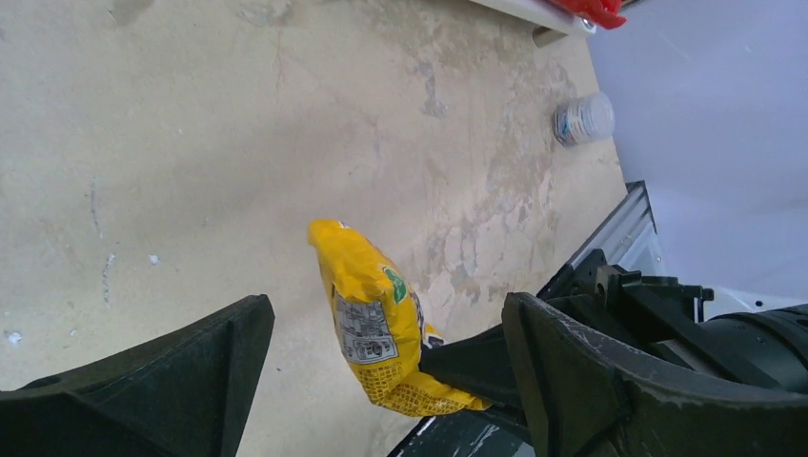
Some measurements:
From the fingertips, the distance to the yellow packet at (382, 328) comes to 15 mm.
